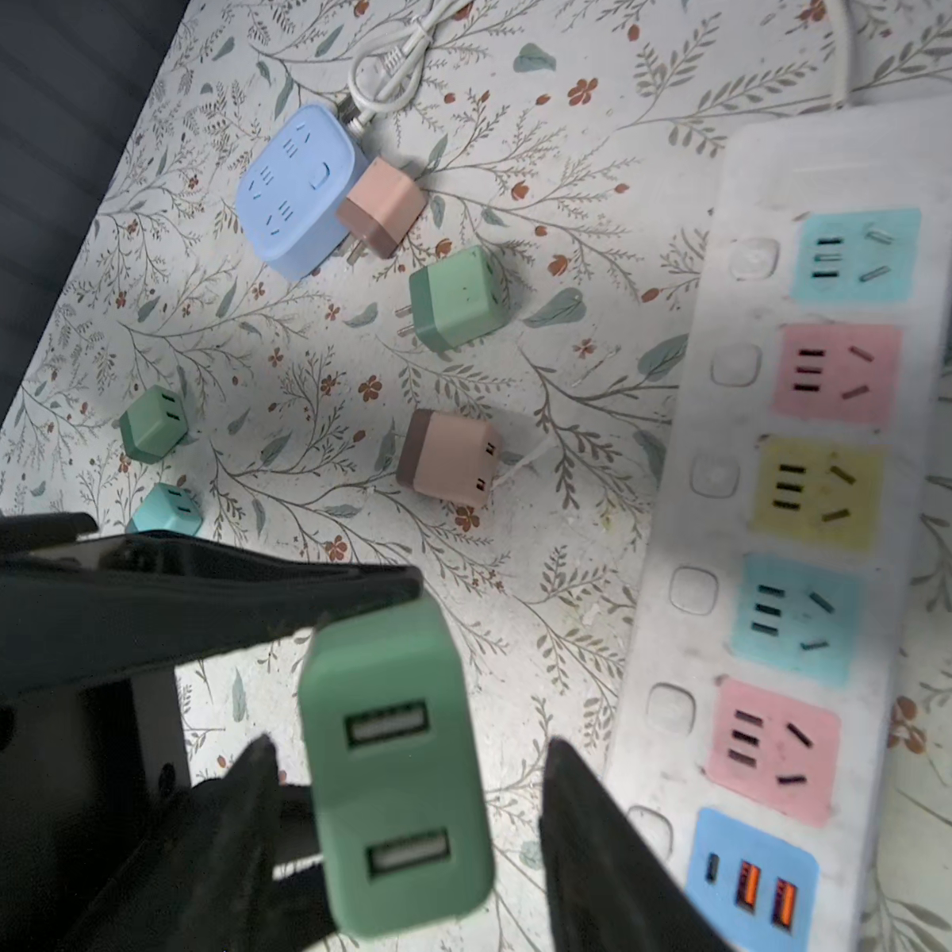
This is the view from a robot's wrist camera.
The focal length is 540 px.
(1) To reach the green plug at (392, 766), does the white power strip need to go left or right, judging by the image?
A. left B. right
Solution: A
(2) The white power strip is fixed. To meet it, should the green plug at (392, 766) go farther from the camera or closer to the camera? Choose one of those two.
A. closer B. farther
Solution: B
(3) Would you say the pink plug at (380, 207) is narrower than 110 mm?
A. No B. Yes
Solution: B
(4) The blue socket cube at (297, 189) is fixed. To meet it, should the green plug at (392, 766) go farther from the camera or closer to the camera? Choose one of those two.
A. farther B. closer
Solution: A
(5) To get to the white power strip, must the blue socket cube at (297, 189) move right or left in the picture?
A. left B. right
Solution: B
(6) Pretend the robot grabs the pink plug at (380, 207) and brings it to the white power strip. Does the gripper carry it left or right in the frame?
A. left B. right
Solution: B
(7) with the white power strip as reference, is the pink plug at (380, 207) up or down in the image
A. up B. down
Solution: A
